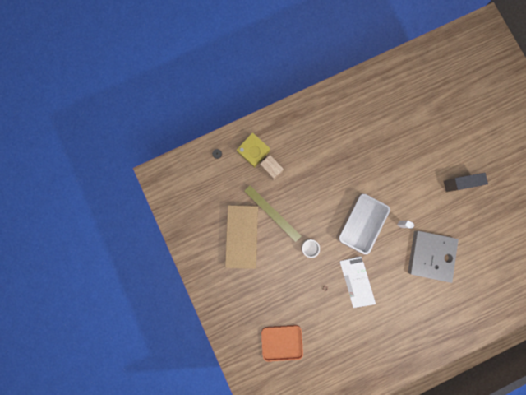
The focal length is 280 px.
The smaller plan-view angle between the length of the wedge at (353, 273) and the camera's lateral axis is 75°.
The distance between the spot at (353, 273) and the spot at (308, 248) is 16.9cm.
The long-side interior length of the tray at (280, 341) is 12.5cm.
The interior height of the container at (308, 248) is 3.1cm.
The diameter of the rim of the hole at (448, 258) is 3.0cm.
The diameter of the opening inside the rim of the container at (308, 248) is 5.1cm.
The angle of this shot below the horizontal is 85°.
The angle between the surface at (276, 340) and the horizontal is 0°.
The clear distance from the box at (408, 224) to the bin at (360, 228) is 5.9cm.
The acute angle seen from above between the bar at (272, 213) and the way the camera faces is 46°.
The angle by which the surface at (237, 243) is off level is 0°.
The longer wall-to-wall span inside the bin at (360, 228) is 16.6cm.
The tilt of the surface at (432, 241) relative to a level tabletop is 0°.
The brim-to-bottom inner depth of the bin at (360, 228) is 4.2cm.
